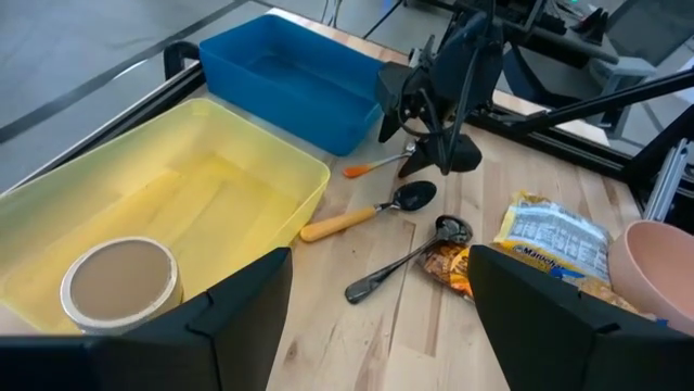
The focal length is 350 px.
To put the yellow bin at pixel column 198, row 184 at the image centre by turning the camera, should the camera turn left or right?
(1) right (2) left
(2)
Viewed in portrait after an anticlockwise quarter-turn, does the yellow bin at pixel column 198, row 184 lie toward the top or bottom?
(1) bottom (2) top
(1)
